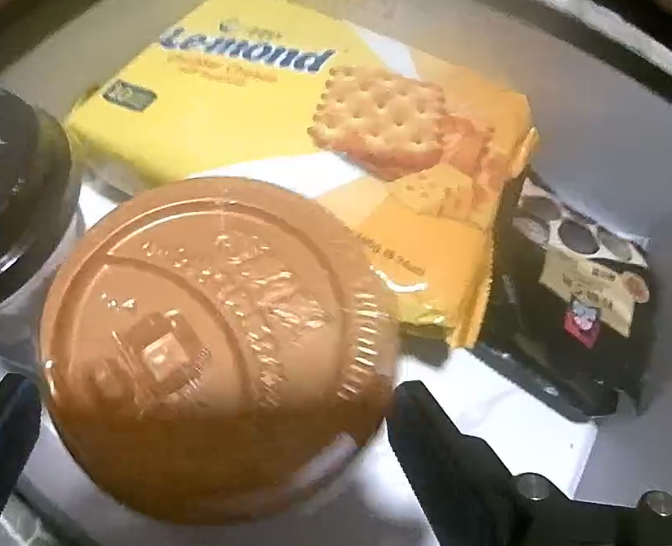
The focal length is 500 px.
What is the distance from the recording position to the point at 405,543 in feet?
0.66

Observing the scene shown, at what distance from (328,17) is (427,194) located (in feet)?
0.45

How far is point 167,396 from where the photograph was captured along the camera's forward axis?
0.09 metres

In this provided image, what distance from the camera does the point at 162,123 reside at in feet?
0.72

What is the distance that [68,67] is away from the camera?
21.2cm

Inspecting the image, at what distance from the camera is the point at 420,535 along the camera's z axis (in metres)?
0.20

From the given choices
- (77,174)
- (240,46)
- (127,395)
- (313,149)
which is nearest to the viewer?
(127,395)

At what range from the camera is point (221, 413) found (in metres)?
0.09

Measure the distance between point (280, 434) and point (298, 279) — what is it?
32mm

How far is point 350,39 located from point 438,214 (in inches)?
4.58

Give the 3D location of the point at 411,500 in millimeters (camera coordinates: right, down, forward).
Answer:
(39, 102, 211)

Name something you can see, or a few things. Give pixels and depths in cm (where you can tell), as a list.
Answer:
- orange-lidded jar [218, 348]: 9.5 cm
- container [656, 437]

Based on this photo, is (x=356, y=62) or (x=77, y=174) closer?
(x=77, y=174)

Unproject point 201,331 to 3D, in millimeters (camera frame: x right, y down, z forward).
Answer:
(-26, 12, 96)

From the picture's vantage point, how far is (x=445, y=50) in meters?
0.26

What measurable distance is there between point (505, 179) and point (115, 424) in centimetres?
18.6

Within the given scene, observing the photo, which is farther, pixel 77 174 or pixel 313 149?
pixel 313 149

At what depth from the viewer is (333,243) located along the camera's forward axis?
10.9cm
